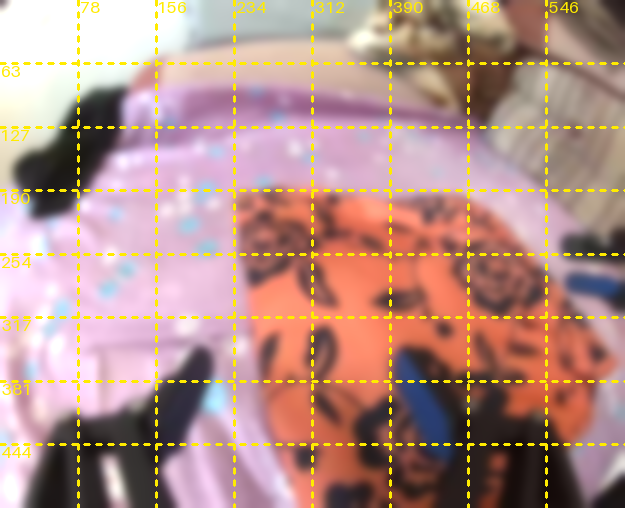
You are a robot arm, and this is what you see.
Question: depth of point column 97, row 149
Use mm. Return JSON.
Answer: {"estimate_mm": 363}

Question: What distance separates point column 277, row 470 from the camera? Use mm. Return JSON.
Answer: {"estimate_mm": 111}

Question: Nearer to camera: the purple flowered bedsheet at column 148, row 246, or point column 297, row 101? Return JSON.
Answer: {"estimate": "purple flowered bedsheet at column 148, row 246"}

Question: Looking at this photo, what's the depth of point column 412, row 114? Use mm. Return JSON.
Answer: {"estimate_mm": 494}

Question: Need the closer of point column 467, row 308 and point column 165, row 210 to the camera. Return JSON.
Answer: {"estimate": "point column 467, row 308"}

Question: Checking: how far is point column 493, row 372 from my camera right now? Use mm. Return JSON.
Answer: {"estimate_mm": 111}

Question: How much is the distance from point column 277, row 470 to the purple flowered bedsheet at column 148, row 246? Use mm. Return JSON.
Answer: {"estimate_mm": 238}

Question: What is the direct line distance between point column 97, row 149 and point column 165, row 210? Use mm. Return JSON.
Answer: {"estimate_mm": 283}

